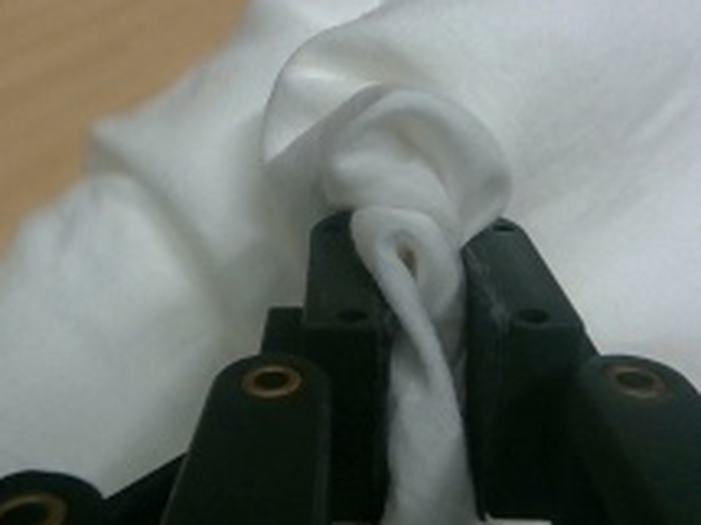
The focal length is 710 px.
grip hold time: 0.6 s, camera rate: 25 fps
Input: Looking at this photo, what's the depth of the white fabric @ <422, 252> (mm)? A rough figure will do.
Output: Around 93 mm.
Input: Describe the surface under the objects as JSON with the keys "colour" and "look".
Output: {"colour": "light brown", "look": "wood-like"}
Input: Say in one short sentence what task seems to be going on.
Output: A gripper seems to be grasping and handling a piece of fabric.
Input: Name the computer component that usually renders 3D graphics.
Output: The graphics card (GPU)
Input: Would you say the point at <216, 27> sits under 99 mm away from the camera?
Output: No.
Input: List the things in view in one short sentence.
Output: A white cloth, dark gripper jaws and a light brown surface are in view.
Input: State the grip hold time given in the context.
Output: 0.6 s
